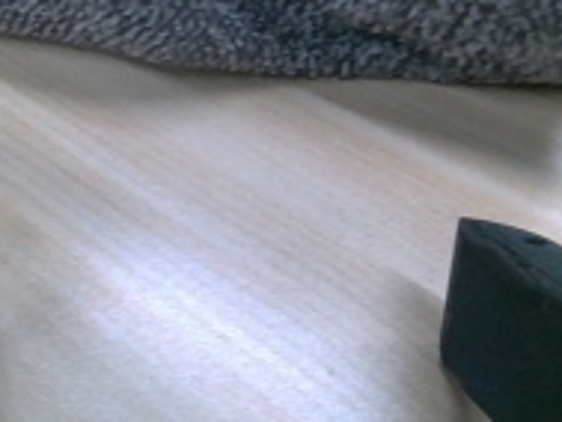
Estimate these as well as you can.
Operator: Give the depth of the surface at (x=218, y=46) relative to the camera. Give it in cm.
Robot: ~12.4 centimeters
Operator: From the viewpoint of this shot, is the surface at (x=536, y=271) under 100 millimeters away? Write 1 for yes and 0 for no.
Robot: 1
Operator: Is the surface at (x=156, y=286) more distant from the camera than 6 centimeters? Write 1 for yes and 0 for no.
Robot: 1
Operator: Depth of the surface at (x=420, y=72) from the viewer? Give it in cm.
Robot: ~13.5 centimeters
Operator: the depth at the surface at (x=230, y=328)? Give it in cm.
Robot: ~10.5 centimeters
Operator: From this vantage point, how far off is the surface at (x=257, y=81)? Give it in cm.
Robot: ~13.2 centimeters
